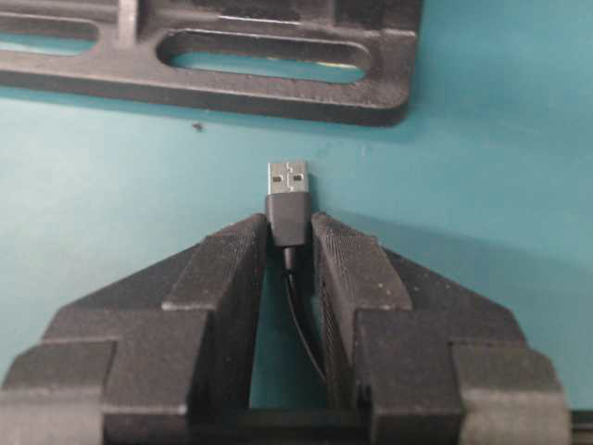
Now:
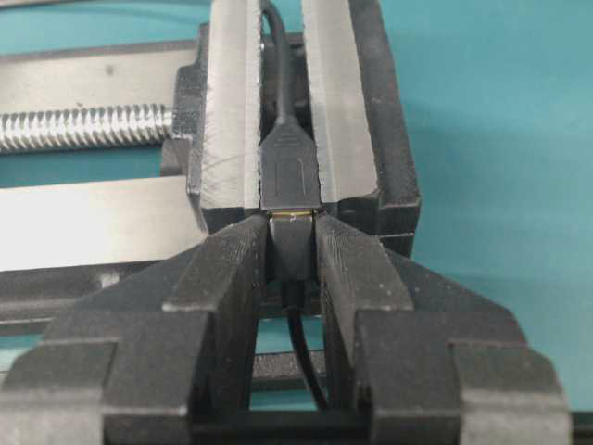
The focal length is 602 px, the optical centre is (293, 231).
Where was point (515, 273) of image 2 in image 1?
[518, 33]
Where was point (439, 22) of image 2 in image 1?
out of view
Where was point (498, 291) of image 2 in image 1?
[498, 46]
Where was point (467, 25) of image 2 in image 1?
out of view
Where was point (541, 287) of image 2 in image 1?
[542, 49]
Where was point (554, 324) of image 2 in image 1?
[547, 80]
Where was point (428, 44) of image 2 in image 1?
out of view
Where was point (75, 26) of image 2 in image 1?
out of view
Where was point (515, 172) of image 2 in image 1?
out of view
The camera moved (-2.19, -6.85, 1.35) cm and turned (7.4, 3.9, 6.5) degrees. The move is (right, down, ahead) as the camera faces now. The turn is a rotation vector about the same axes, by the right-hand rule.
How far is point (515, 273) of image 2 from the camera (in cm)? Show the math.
Match in image 1: (518, 33)
Lens distortion: small
Without the rotation = (518, 33) rotated by (-7.4, -3.9, -6.5) degrees = (447, 99)
Parallax in y = 99 - 273 = -174 px
Pixels from centre = 99 - 231 = -132 px
Depth = (focal length · move down - pixels from centre · move ahead) / parallax = (602 · (-6.85) - (-132) · 1.35) / (-174) = (-4123.7 - (-178.2)) / (-174) = -3945.5 / (-174) = 22.7 cm
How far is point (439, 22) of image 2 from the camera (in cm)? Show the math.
Match in image 1: out of view, so can't triangulate
Depth ≈ 31.0 cm
